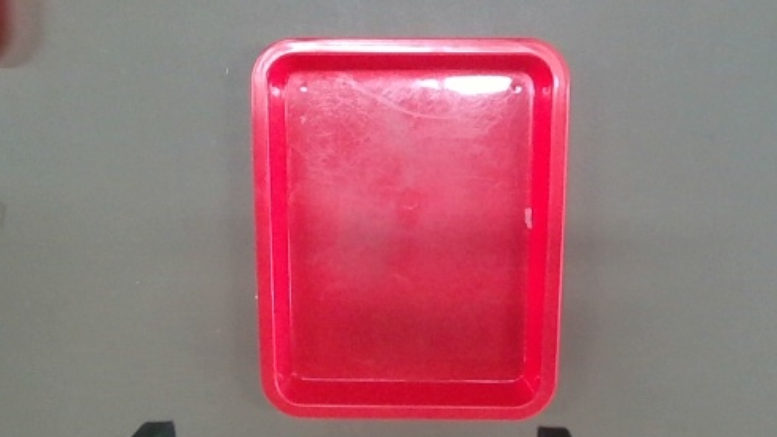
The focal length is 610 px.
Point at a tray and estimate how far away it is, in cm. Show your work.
Location: (410, 157)
Endpoints: (409, 40), (409, 417)
Span in pixels = 417 − 40 = 377 px
Actual span ≈ 33.1 cm
Distance from the camera = focal length × actual span ÷ span in pixels = 610 × 33.1 ÷ 377 = 53.6 cm
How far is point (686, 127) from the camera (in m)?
0.54
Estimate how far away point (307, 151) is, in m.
0.55
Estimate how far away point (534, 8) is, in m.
0.53
